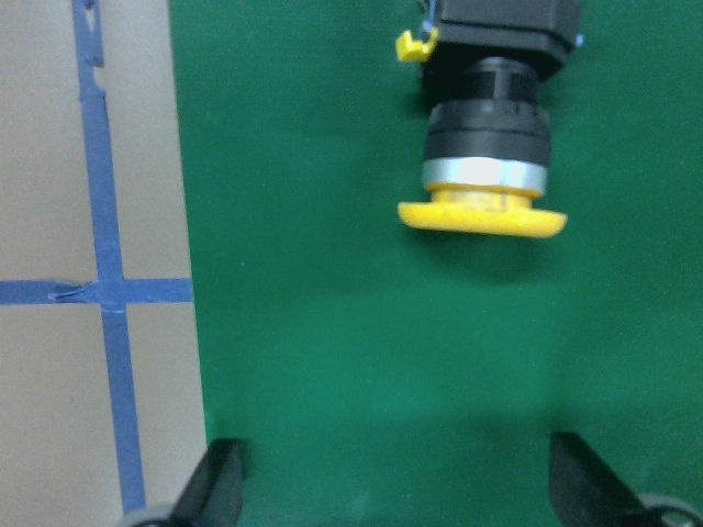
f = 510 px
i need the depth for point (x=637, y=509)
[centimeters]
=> 10.9 centimeters
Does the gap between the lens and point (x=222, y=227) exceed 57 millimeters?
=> Yes
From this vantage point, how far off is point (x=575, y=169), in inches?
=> 5.5 inches
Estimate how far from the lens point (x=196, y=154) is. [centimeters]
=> 13.4 centimeters
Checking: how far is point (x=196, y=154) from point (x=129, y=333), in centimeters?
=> 10.8 centimeters
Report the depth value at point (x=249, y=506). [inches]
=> 5.9 inches
